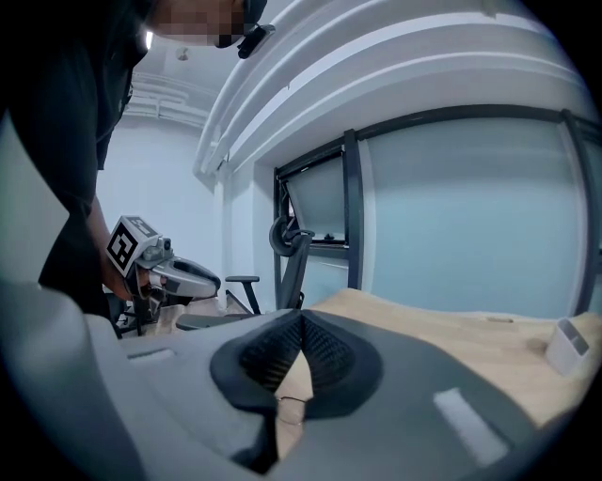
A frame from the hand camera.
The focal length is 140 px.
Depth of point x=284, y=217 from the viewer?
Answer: 25.8 inches
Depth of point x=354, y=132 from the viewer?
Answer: 34.7 inches
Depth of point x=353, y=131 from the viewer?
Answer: 34.5 inches
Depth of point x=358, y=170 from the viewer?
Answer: 35.5 inches
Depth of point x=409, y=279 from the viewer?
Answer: 30.9 inches
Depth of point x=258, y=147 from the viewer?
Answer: 54.5 inches
